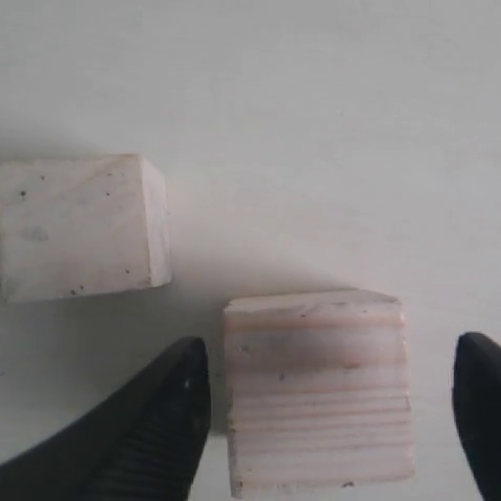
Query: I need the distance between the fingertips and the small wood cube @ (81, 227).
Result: 8.2 cm
